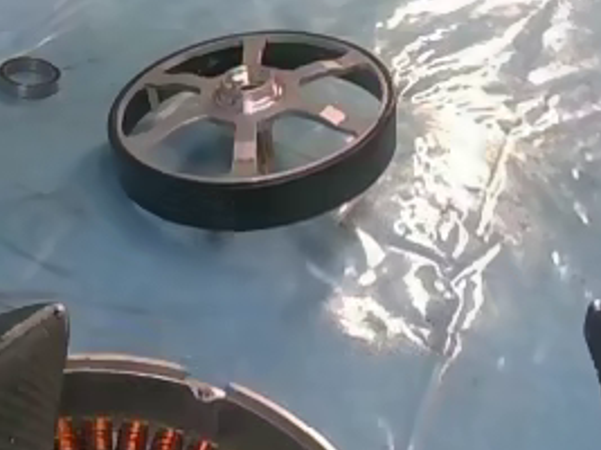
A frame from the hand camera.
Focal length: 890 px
the spot at pixel (x=388, y=255) observed depth: 10 in
the spot at pixel (x=289, y=424) observed depth: 6 in
the dark-rimmed wheel at (x=253, y=127) observed depth: 10 in
the spot at pixel (x=509, y=298) observed depth: 10 in
the spot at pixel (x=390, y=338) observed depth: 9 in
the spot at pixel (x=194, y=84) observed depth: 11 in
